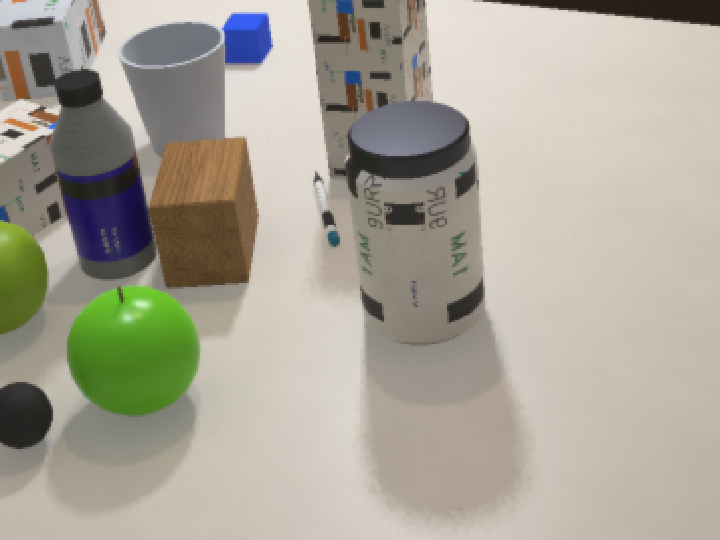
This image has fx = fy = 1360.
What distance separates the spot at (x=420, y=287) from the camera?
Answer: About 32.3 inches
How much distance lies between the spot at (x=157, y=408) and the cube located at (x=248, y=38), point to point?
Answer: About 19.4 inches
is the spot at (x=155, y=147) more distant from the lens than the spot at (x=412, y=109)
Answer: Yes
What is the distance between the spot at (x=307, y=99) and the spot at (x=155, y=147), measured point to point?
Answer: About 5.6 inches
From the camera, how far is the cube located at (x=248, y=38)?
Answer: About 47.2 inches
